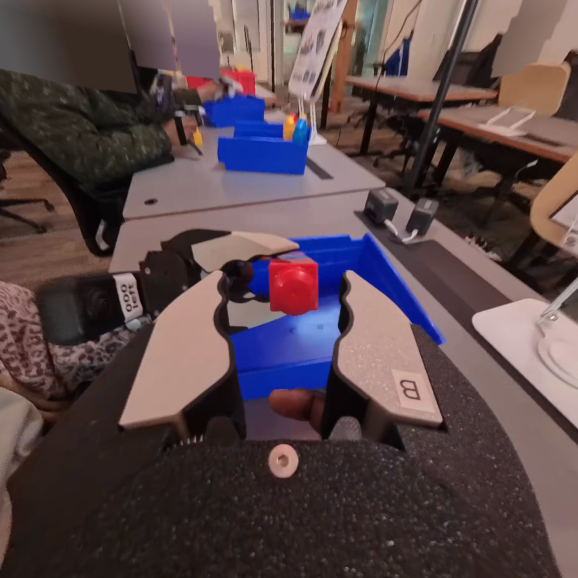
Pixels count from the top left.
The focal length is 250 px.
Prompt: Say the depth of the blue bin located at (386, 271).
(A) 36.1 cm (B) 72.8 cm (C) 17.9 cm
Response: A

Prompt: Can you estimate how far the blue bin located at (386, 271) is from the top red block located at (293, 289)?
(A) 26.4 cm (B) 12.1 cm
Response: A

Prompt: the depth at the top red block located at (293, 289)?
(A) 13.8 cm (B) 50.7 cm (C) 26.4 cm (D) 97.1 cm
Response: A

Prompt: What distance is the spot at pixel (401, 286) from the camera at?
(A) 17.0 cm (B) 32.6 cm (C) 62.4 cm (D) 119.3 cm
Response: B

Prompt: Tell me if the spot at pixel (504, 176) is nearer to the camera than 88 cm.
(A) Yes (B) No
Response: B

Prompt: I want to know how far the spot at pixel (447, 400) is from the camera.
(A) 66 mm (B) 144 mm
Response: A

